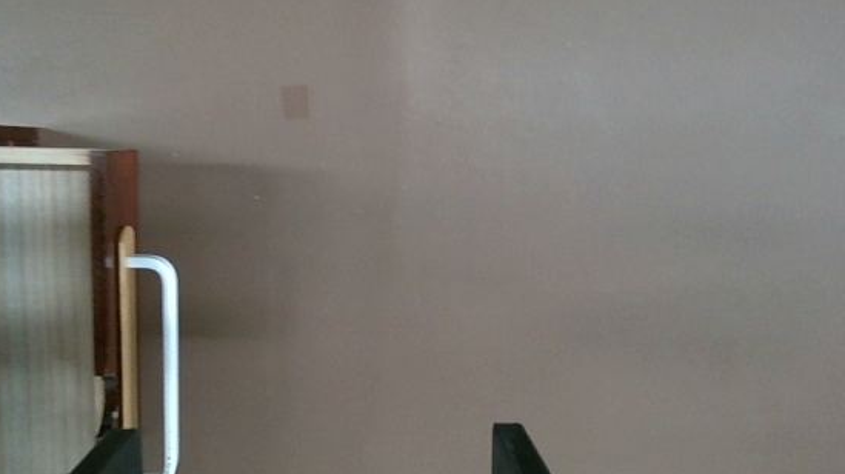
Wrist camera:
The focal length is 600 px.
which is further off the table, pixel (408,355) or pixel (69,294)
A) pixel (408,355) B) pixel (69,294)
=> B) pixel (69,294)
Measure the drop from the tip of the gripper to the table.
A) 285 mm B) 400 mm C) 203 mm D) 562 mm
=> B) 400 mm
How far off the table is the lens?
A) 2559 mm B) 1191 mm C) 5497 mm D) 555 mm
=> D) 555 mm
